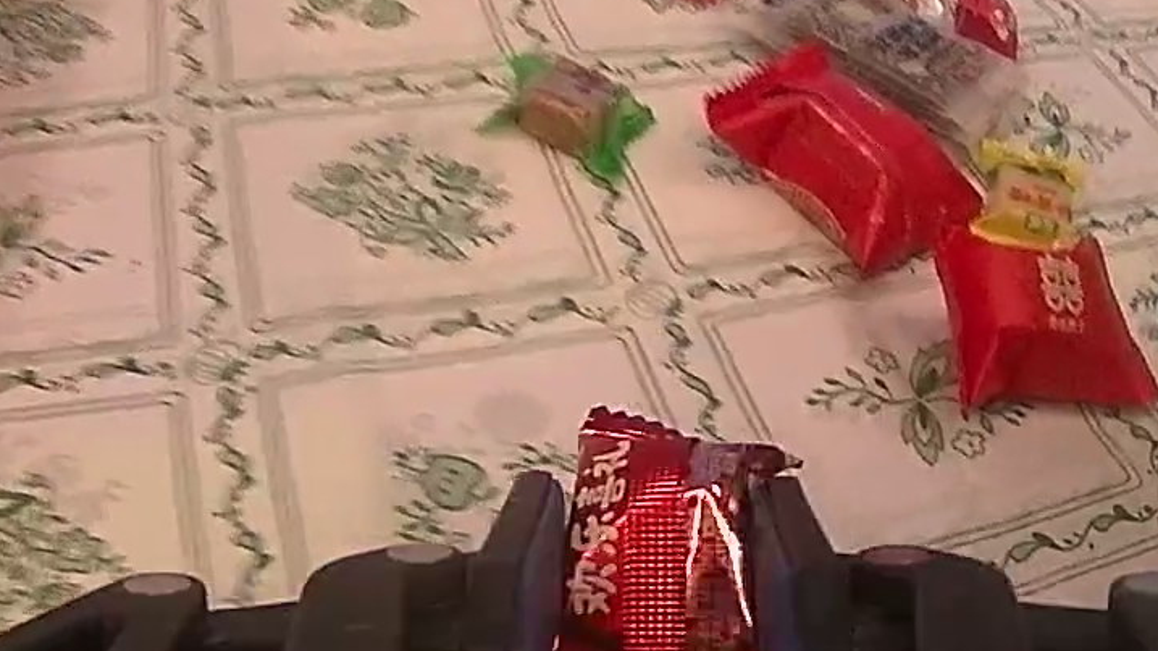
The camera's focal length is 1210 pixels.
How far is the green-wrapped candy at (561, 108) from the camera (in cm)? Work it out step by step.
Physical size ≈ 3.6 cm
Endpoints: (510, 82), (632, 146)
Size in pixels = √((632 - 510)² + (146 - 82)²) = 138 px
Distance = focal length · physical size / size in pixels = 1210 · 3.6 / 138 = 31.6 cm
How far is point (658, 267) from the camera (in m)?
0.287
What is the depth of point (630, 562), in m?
0.133
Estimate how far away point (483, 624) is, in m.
0.094
